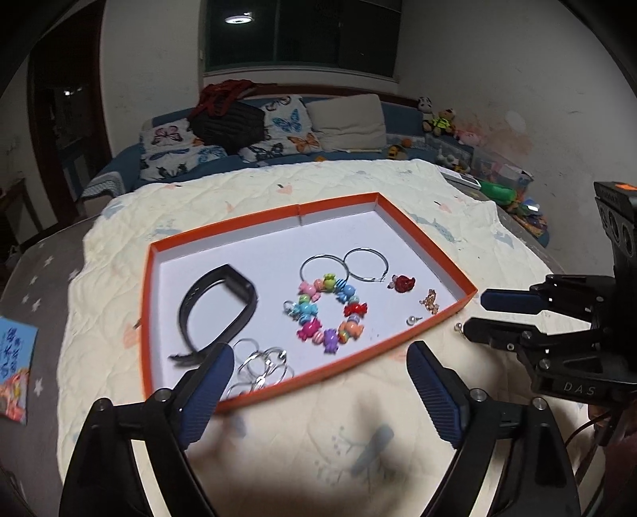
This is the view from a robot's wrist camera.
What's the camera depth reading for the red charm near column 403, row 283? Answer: approx. 233 mm
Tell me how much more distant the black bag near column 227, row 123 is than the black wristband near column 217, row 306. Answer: approx. 1028 mm
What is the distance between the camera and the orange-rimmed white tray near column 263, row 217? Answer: approx. 271 mm
